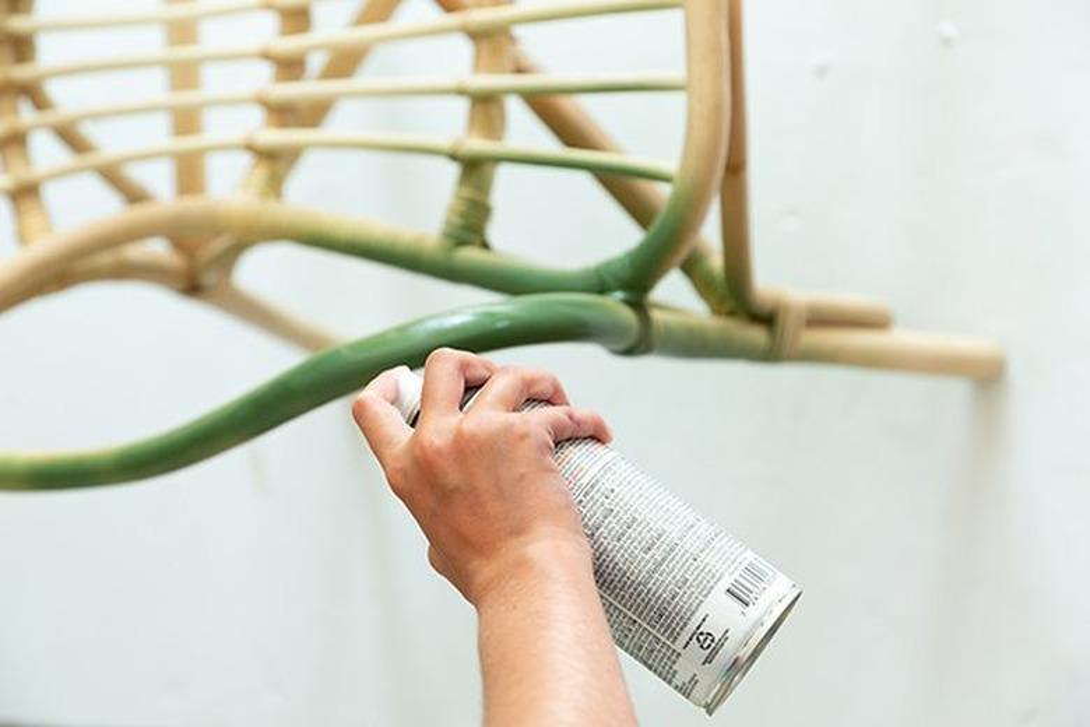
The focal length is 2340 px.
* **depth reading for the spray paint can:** 38.5 inches.
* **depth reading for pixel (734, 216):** 52.6 inches.
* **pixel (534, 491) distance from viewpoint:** 37.3 inches.
